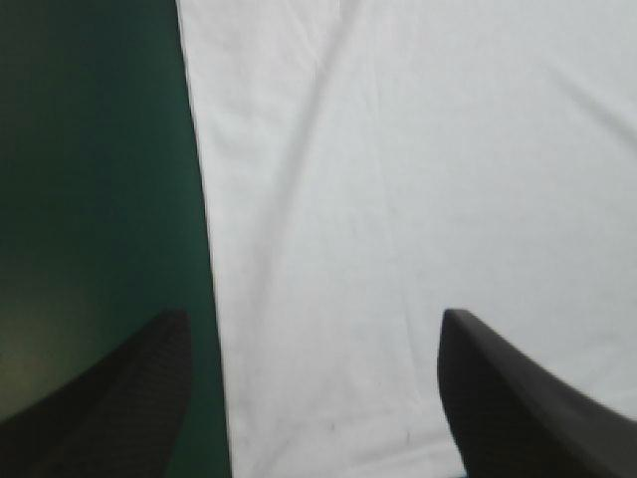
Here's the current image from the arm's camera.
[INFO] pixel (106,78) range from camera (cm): 32.0
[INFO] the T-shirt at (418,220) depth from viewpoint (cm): 33.1
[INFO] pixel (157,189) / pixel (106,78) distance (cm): 8.1
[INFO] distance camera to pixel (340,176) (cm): 33.0
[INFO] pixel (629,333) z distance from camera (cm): 33.7
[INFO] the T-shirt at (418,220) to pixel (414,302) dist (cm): 5.4
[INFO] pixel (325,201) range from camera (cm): 32.5
